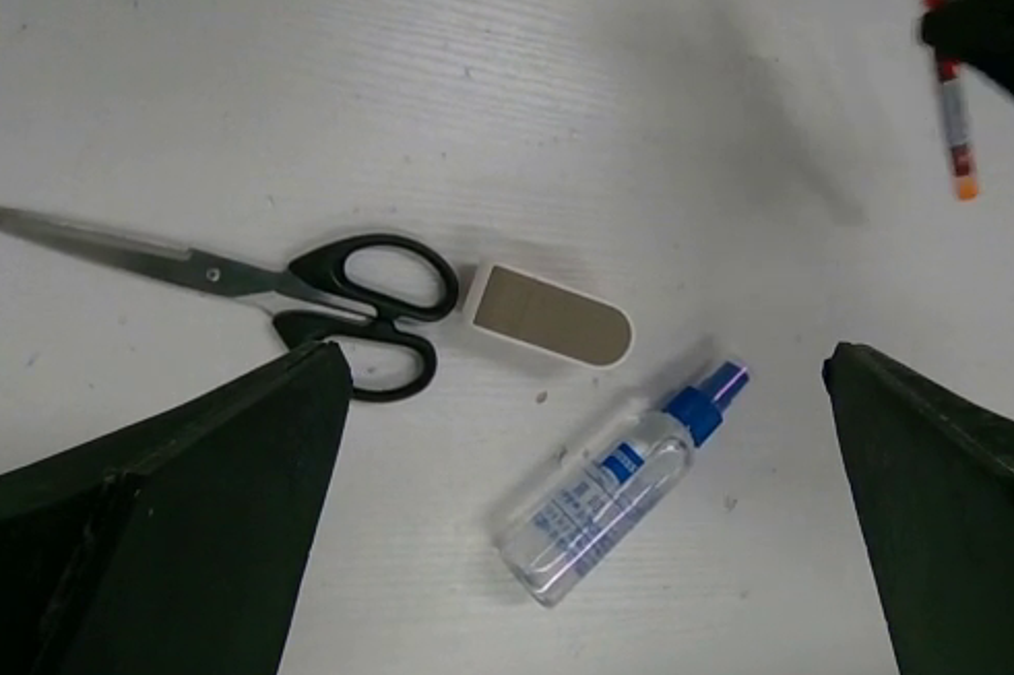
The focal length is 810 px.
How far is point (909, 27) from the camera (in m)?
0.404
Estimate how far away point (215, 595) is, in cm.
10.1
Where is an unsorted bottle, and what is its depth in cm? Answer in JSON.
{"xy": [560, 539], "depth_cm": 32.0}
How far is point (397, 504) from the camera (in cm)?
31.9
